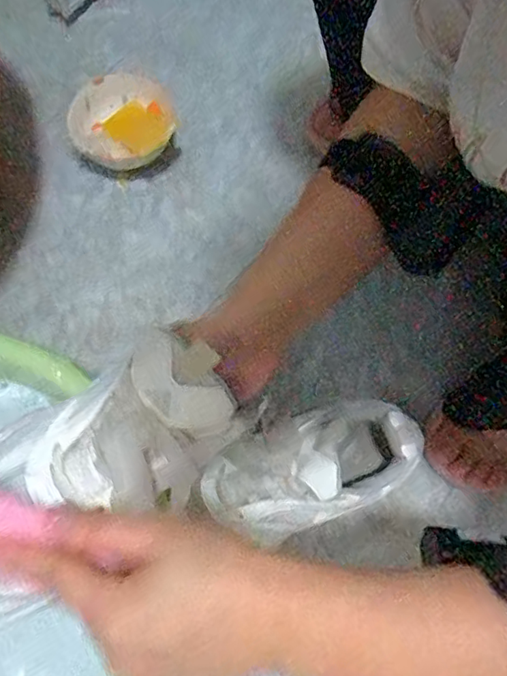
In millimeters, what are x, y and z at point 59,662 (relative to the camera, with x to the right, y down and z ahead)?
(-139, 232, 400)

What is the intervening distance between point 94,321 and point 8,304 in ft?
0.291

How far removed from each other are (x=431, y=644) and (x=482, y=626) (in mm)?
22

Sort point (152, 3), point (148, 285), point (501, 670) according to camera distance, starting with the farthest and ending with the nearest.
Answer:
1. point (152, 3)
2. point (148, 285)
3. point (501, 670)

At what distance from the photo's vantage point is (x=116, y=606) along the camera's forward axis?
0.775 feet

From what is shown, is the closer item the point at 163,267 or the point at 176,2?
the point at 163,267

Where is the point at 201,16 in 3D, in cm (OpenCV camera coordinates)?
(-6.8, -42.2, 67.9)

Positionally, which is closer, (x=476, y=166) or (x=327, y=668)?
(x=327, y=668)

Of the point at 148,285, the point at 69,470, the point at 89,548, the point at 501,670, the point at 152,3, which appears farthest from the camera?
the point at 152,3

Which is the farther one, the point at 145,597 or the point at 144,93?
the point at 144,93

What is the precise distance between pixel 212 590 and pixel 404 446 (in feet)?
0.748

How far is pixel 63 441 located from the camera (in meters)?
0.304

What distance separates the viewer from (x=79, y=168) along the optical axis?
1.985ft

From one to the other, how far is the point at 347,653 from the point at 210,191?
1.604 feet

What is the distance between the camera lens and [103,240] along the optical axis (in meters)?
0.585

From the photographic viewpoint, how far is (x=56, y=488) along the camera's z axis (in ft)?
0.962

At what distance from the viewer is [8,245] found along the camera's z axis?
1.920 ft

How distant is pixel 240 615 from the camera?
0.782 ft

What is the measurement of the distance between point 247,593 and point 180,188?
18.40 inches

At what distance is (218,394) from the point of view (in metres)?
0.289

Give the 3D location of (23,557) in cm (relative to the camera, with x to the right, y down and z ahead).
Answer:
(-10.7, 10.2, 25.6)

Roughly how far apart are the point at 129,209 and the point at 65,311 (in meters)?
0.134

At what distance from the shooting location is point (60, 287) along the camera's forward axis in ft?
1.863
